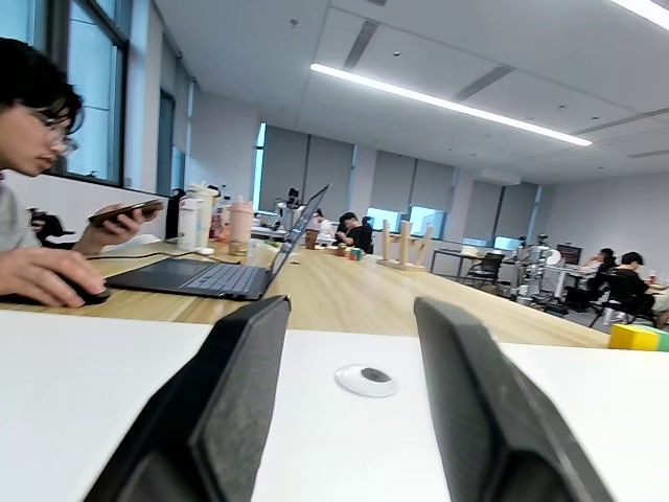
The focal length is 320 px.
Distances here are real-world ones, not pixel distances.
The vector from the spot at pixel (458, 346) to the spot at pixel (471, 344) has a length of 0.3 cm.
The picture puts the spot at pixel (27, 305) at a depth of 36.0 cm.
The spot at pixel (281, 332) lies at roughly 9.5 cm from the camera.
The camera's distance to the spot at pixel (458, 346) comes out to 6.8 cm.
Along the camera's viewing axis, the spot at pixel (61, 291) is 36.5 cm out.
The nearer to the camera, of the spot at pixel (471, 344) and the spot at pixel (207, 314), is the spot at pixel (471, 344).
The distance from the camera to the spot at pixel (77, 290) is 38.7 cm.
